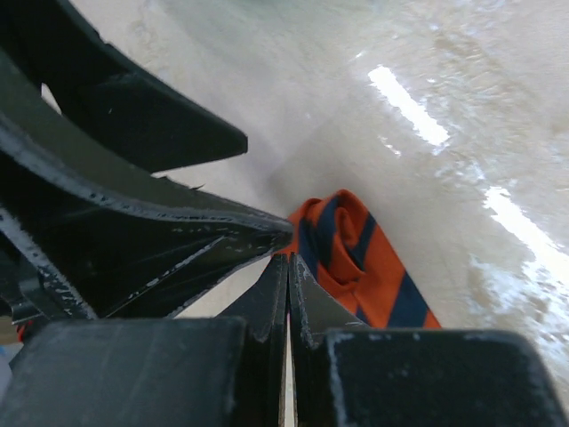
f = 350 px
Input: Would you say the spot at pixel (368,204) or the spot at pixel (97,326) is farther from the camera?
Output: the spot at pixel (368,204)
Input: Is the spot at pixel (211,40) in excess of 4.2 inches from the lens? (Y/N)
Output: Y
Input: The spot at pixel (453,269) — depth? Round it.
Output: approximately 8 inches
